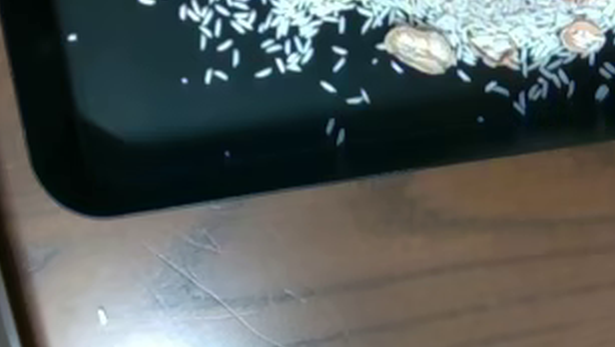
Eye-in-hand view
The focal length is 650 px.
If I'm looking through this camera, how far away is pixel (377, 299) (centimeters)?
28.1
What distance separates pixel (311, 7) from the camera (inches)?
10.3
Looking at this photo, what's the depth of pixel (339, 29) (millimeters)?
263
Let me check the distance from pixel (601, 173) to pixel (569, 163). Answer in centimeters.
1.5
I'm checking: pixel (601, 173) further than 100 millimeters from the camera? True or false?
True
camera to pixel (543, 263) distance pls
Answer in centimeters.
28.9
